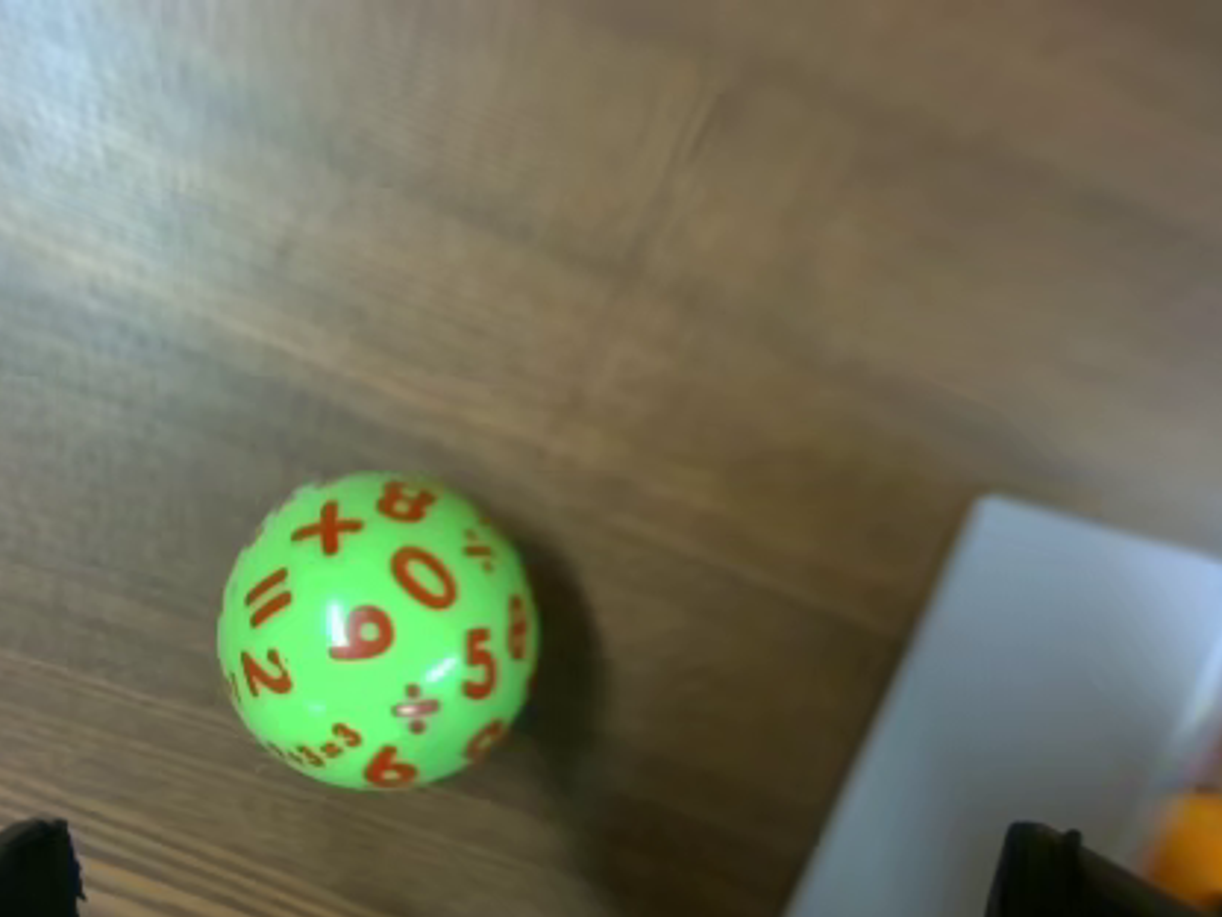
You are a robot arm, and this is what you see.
the green ball near <377, 621> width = 2.4 inches
the green ball near <377, 621> observed depth = 6.8 inches
